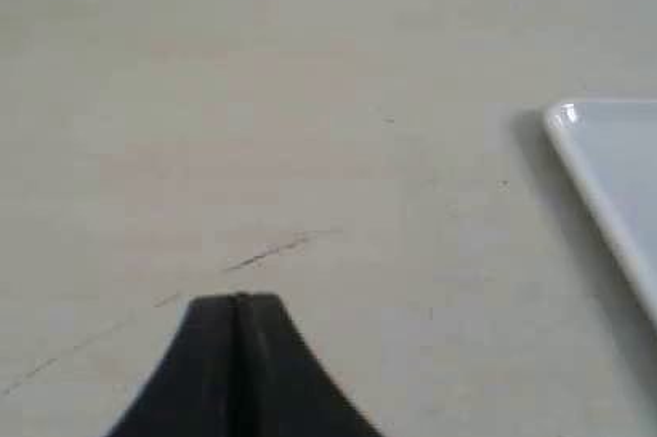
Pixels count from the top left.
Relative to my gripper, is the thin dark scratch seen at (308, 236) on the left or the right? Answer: right
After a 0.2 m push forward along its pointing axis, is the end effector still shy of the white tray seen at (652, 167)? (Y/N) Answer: Y
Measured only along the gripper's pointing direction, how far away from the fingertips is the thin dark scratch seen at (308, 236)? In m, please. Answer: 0.256 m
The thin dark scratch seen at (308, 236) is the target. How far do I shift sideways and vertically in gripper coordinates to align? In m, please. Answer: right: 0.040 m / down: 0.112 m
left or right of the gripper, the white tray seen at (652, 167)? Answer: right
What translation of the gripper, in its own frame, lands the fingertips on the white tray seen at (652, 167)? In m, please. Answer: right: 0.238 m / down: 0.097 m / forward: 0.312 m
